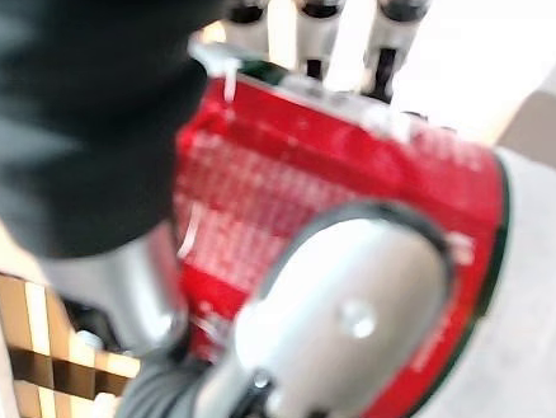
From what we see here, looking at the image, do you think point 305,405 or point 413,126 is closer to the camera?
point 305,405

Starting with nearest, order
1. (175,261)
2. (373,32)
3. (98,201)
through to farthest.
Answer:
1. (98,201)
2. (175,261)
3. (373,32)

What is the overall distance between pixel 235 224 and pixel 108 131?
44mm

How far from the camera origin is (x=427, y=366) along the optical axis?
0.099m

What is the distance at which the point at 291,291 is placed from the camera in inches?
2.69

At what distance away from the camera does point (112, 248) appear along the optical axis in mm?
69

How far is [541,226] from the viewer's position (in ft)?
0.318

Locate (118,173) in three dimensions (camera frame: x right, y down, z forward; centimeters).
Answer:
(-2.5, -0.6, 6.1)

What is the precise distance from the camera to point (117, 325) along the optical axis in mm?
84

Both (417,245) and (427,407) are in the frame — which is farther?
(427,407)

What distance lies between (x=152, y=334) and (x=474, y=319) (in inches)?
2.89

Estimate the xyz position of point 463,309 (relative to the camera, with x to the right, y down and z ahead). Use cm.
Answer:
(4.3, 2.3, 9.5)

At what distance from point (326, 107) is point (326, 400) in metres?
0.067

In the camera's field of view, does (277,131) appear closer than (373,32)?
Yes

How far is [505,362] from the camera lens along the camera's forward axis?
0.097 m

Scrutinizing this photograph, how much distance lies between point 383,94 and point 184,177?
93mm

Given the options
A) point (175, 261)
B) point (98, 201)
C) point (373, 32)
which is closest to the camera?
point (98, 201)

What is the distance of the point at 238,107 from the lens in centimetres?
9.7

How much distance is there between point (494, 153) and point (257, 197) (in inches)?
2.48

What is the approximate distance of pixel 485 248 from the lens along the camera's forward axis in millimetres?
95

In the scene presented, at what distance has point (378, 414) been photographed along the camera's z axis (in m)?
0.106

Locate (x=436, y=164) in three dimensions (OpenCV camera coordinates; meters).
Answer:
(0.038, -0.011, 0.099)
